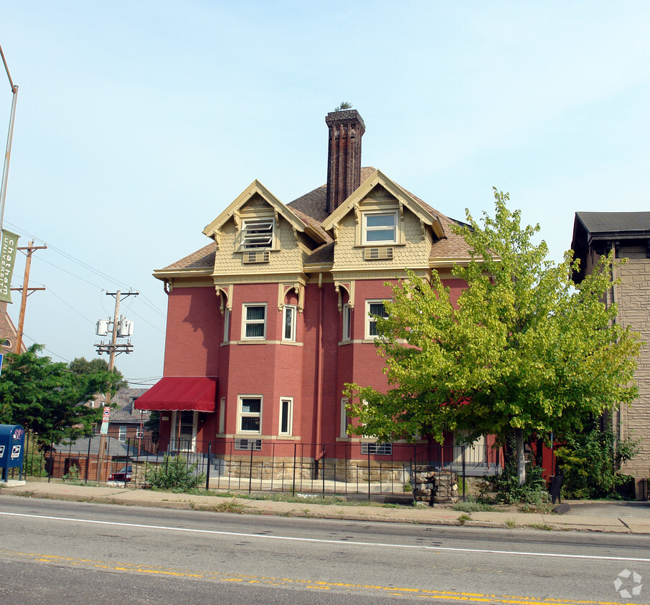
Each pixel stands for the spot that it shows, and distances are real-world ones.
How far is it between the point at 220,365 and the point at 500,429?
43.1 feet

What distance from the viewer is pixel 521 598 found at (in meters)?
6.98

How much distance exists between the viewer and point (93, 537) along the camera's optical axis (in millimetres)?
10258

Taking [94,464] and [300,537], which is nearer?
[300,537]

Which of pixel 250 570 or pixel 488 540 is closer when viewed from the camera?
pixel 250 570

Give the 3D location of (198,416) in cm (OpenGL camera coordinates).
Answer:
(-513, -461, -2595)

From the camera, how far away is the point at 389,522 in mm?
14070

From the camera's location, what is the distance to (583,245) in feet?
83.3

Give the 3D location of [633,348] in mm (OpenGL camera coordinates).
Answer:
(7852, -1158, -16281)

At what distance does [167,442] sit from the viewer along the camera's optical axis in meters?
26.0

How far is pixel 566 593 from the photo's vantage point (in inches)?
283

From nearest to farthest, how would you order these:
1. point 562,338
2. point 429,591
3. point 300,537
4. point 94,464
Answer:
point 429,591, point 300,537, point 562,338, point 94,464

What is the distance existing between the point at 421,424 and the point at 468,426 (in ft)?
4.08

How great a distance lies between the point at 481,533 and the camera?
12.4m

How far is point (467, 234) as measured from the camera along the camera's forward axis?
57.9ft

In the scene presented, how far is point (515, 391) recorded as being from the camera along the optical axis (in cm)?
1565

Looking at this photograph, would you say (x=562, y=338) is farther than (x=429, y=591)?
Yes

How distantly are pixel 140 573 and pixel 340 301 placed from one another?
17931 mm

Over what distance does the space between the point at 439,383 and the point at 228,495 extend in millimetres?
6638

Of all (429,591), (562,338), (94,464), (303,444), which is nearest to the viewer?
(429,591)

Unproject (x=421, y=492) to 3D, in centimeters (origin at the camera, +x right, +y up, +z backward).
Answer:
(242, -477, -1609)

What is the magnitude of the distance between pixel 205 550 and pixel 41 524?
3769mm

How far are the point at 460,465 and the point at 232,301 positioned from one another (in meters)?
10.8
